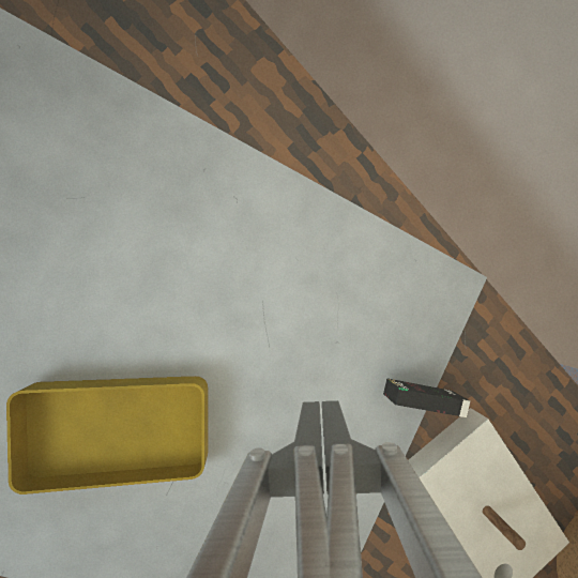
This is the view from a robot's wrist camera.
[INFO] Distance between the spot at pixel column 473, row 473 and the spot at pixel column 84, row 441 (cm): 34
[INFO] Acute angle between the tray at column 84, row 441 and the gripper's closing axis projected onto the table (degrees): 4
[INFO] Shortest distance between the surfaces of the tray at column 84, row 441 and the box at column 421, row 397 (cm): 16
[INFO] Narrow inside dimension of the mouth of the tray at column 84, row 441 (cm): 7
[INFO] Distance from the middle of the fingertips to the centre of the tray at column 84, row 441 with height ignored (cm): 15
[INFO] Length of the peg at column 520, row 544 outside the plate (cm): 4
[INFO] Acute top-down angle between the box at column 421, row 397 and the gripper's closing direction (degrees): 17
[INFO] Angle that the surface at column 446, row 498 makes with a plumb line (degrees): 90
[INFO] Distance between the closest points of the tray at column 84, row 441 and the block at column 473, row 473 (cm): 17
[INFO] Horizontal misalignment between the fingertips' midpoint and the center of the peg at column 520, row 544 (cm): 24
